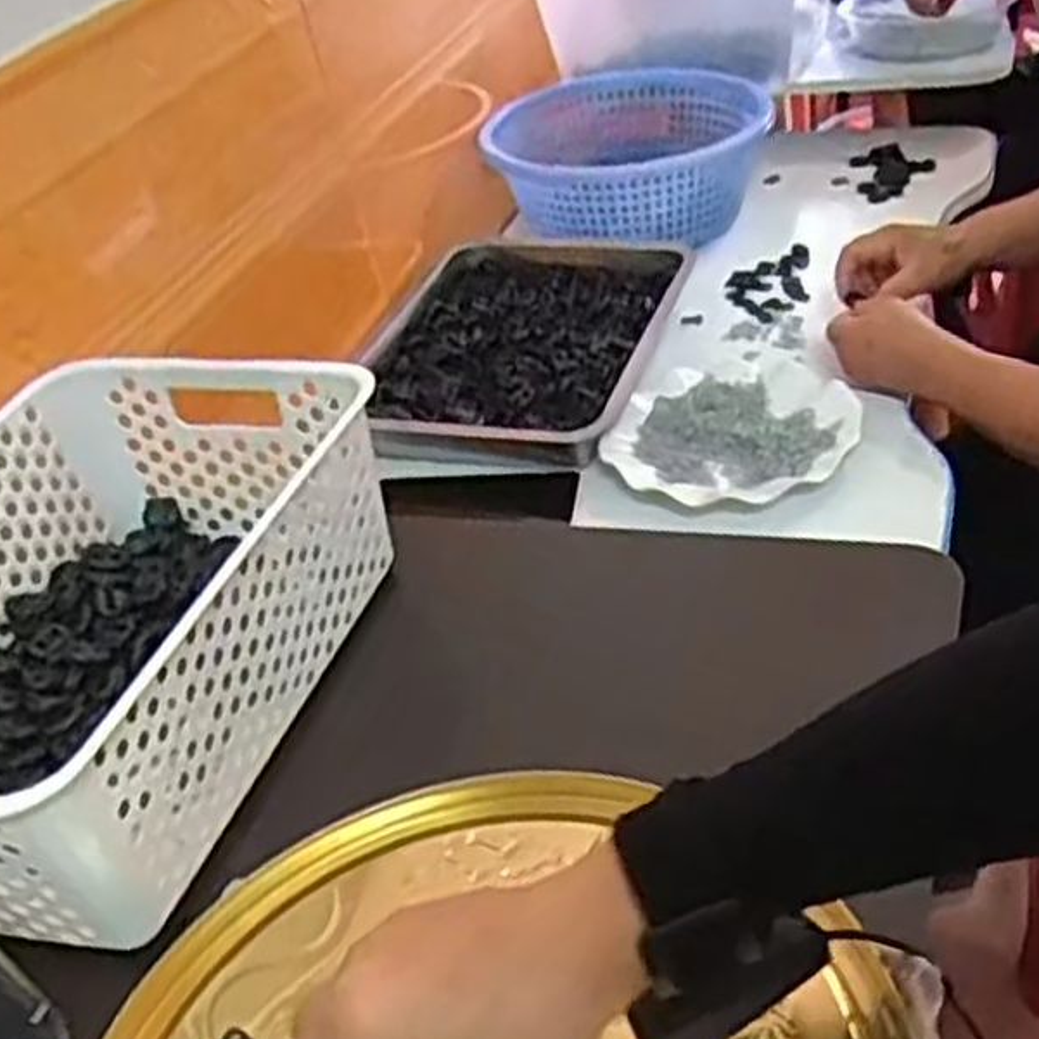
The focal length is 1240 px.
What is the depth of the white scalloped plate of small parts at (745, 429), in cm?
91.4
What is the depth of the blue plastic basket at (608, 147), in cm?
120.7
